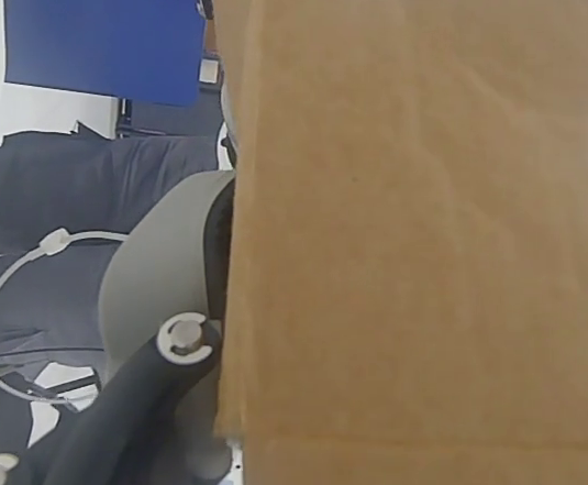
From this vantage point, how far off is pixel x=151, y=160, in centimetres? I'd estimate 90.4 cm.
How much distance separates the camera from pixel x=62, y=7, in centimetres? Looks like 51.6 cm.
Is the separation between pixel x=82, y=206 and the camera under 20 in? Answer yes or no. No.
